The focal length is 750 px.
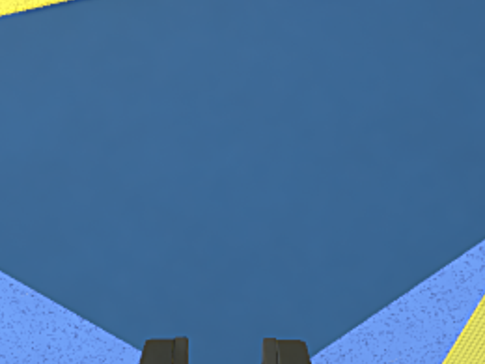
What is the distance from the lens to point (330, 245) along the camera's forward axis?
461 mm

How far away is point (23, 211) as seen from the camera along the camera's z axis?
449 mm

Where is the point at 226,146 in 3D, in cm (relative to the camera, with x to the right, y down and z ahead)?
(-0.9, -2.0, 41.8)

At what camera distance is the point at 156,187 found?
0.436 metres

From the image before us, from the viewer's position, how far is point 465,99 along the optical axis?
398mm

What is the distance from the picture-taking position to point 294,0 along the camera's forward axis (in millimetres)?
366

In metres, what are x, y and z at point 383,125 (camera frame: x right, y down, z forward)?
(0.076, -0.031, 0.409)

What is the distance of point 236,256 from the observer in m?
0.468

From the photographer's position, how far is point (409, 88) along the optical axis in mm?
394

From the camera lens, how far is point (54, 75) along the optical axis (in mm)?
393

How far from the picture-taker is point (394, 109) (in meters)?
0.402
